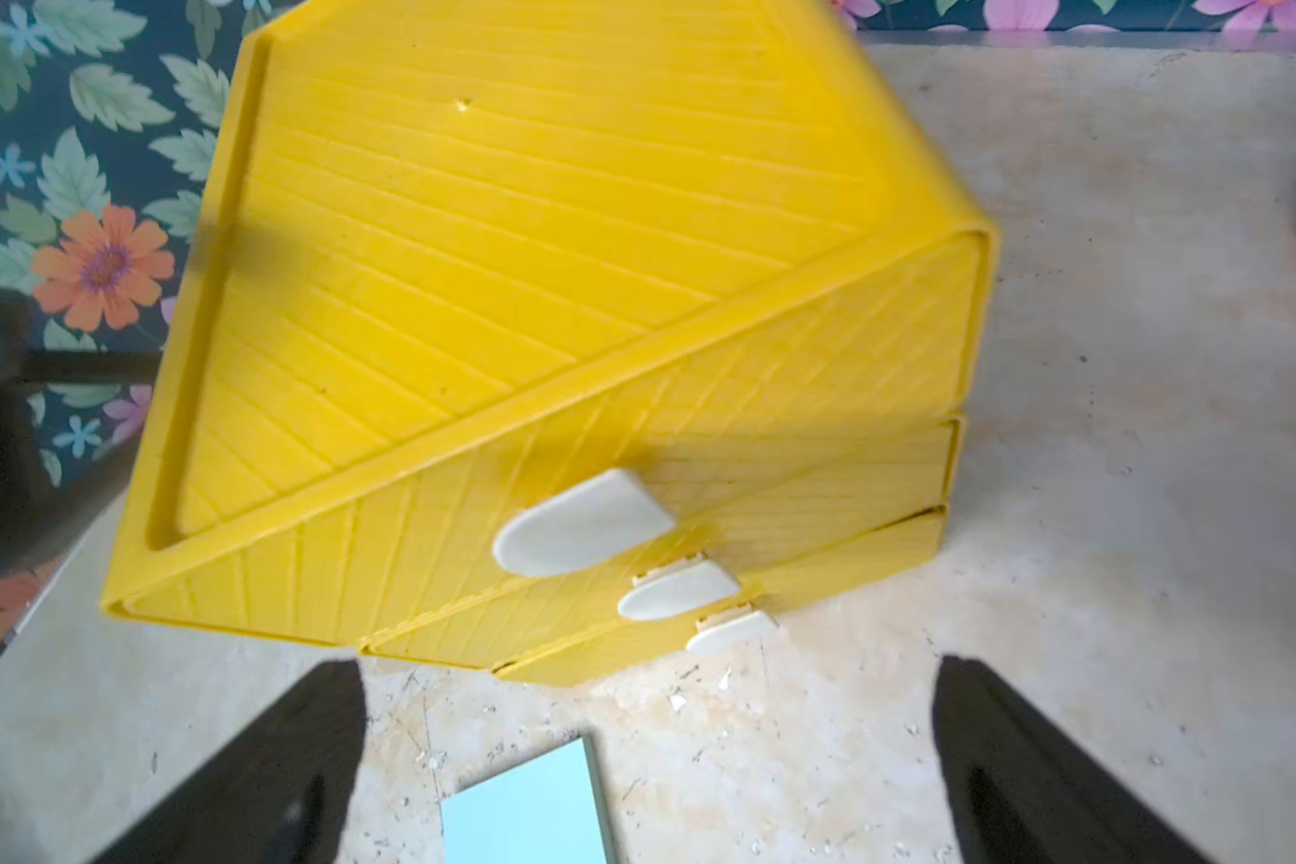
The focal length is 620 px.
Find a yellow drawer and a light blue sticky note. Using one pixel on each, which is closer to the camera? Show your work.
Yellow drawer: pixel (901, 545), depth ≈ 23.8 cm
Light blue sticky note: pixel (525, 826), depth ≈ 27.6 cm
Compare the depths: 23.8 < 27.6
Answer: yellow drawer
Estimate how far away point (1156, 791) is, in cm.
21.9
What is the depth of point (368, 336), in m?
0.138
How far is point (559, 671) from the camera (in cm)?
26.5
